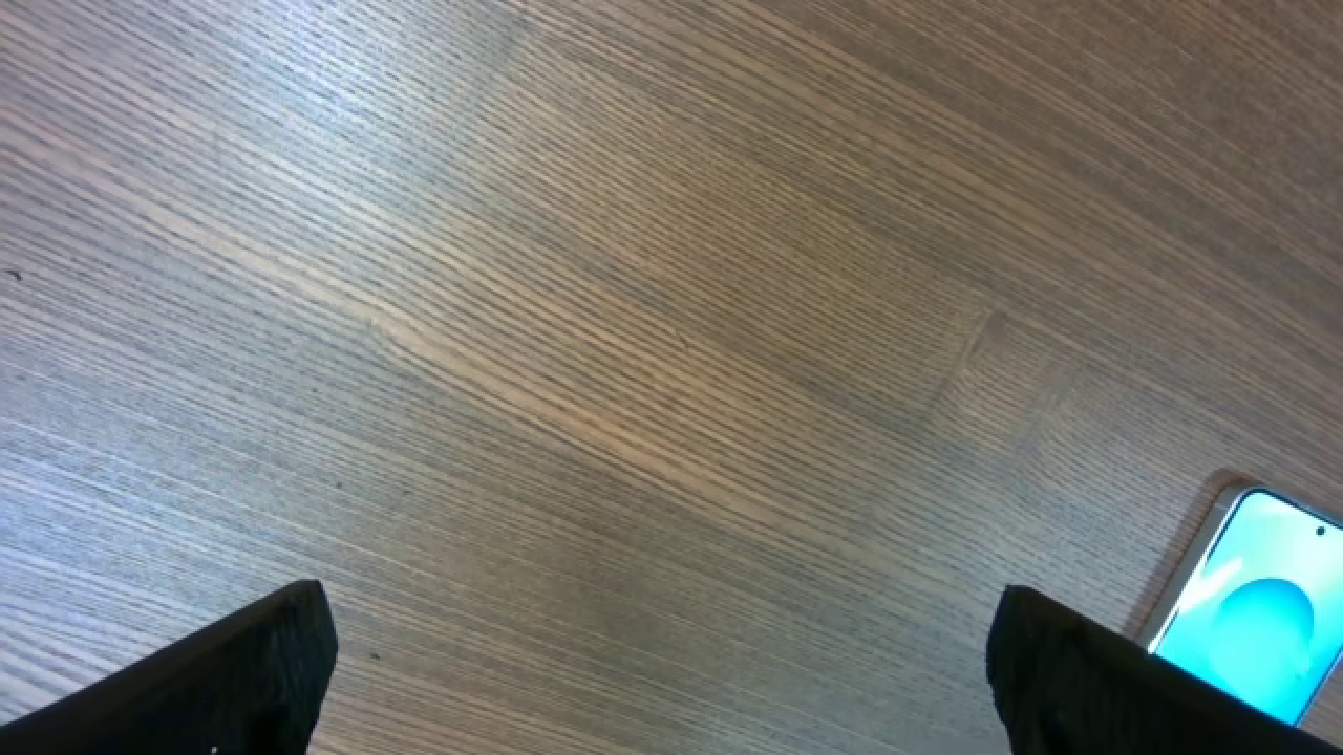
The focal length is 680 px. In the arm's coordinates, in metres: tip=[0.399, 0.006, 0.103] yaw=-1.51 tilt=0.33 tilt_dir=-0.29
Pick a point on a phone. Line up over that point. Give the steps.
Phone: at (1243, 628)
Going straight down, the gripper lands at: (626, 435)
Gap right in the image ≈ 0.218 m
Gap up in the image ≈ -0.072 m
Image right, in the arm's axes = (cos(yaw), sin(yaw)) = (cos(-1.51), sin(-1.51)) = (0.061, -0.998)
Image up, in the arm's axes = (-sin(yaw), cos(yaw)) = (0.998, 0.061)
Move = gap right · image right + gap up · image up = 0.218 · (0.061, -0.998) + (-0.072) · (0.998, 0.061) = (-0.059, -0.222) m
Target = tip + move = (0.399, 0.006) + (-0.059, -0.222) = (0.340, -0.216) m
Distance to move = √((-0.059)² + (-0.222)²) = 0.230 m
Already lined up (within 0.02 m)? 0.230 ≥ 0.02, so no
